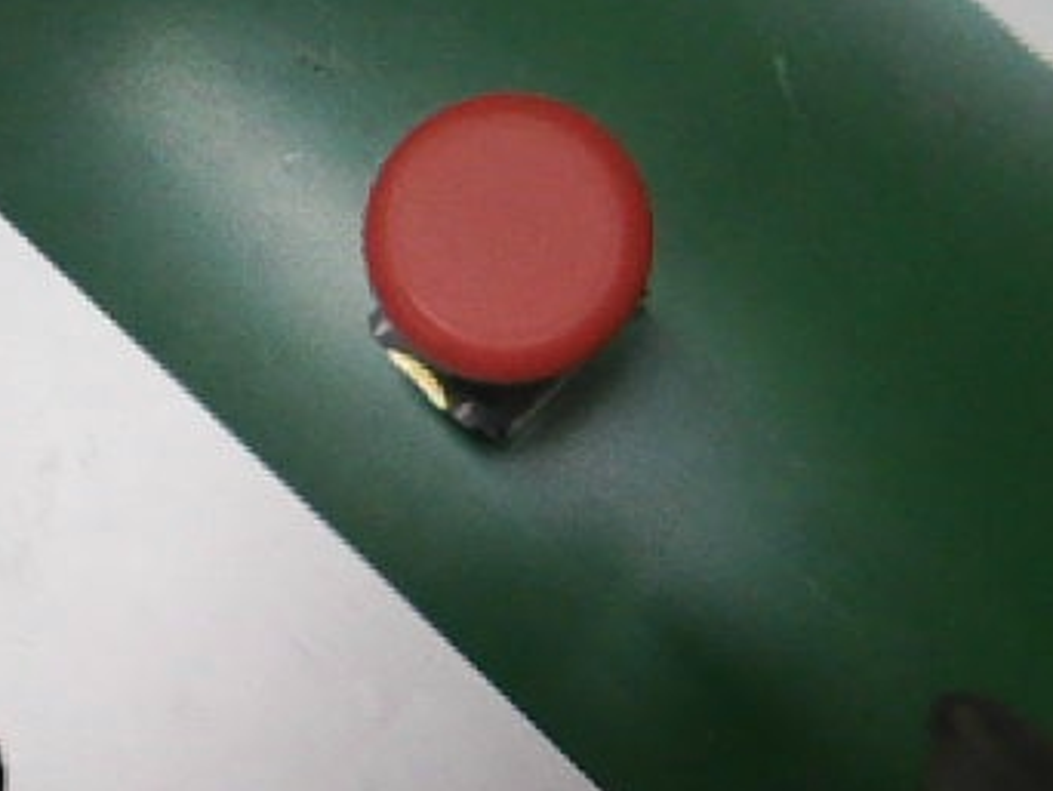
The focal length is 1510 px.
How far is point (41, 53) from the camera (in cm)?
27.9
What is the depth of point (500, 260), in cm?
18.5
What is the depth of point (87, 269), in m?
0.275
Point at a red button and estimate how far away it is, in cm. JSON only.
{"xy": [506, 210], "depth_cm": 18.5}
